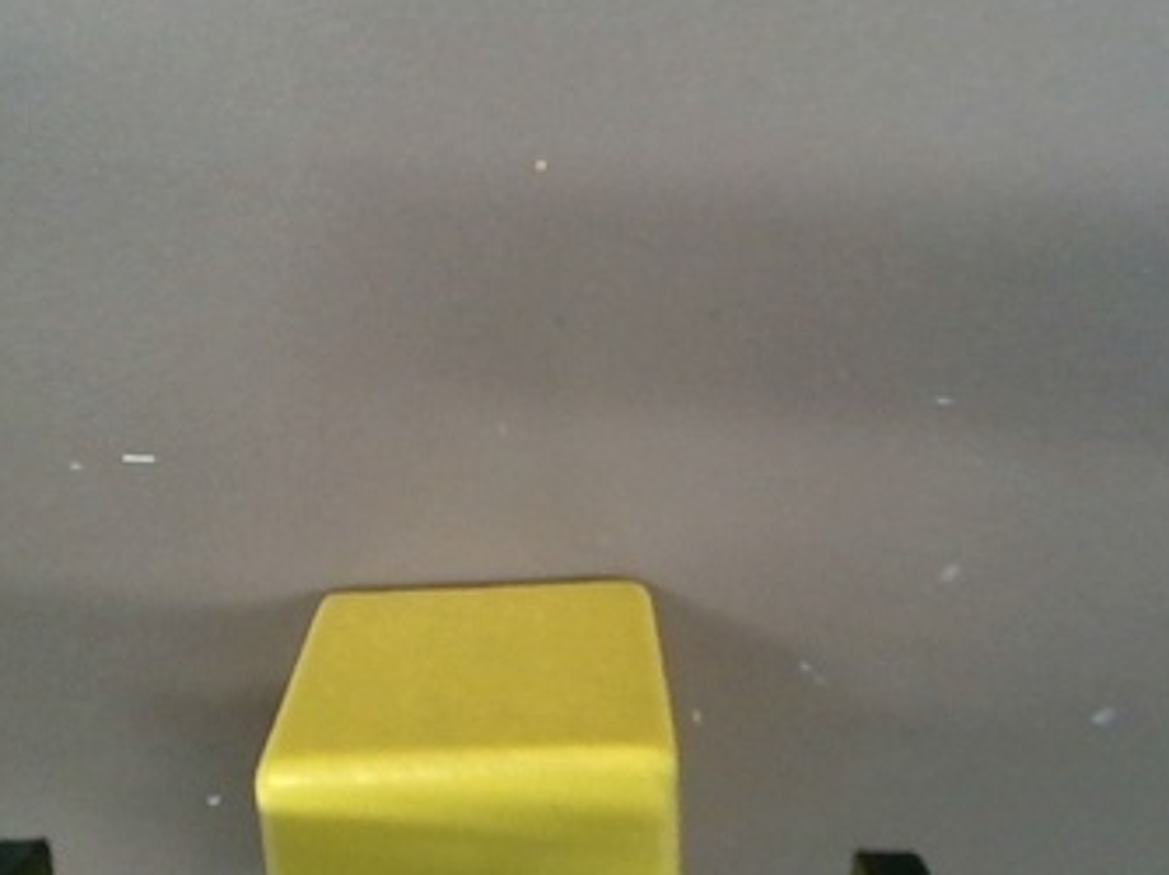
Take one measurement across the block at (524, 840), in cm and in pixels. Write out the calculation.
Actual size ~ 4.9 cm
Edges: (265, 850), (681, 834)
Size in the image = sqrt((681 - 265)**2 + (850 - 834)**2) = 416 px
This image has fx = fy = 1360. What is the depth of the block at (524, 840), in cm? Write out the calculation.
Distance = focal length * actual size / size in the image = 1360 * 4.9 / 416 = 16.0 cm
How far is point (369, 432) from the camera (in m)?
0.197
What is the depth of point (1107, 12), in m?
0.180
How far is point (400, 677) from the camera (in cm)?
17.9
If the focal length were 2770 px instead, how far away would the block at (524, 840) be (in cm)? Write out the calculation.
Distance = focal length * actual size / size in the image = 2770 * 4.9 / 416 = 32.6 cm
